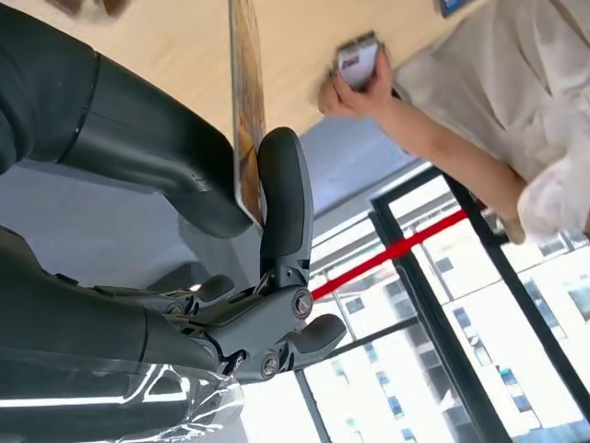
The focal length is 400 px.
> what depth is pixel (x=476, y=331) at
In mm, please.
3229 mm
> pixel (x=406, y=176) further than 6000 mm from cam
No
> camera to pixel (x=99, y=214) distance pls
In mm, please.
2050 mm
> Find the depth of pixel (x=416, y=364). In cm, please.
334.8 cm
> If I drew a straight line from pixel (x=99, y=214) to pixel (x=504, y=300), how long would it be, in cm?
301.4 cm
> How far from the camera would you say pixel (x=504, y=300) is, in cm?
322.0 cm
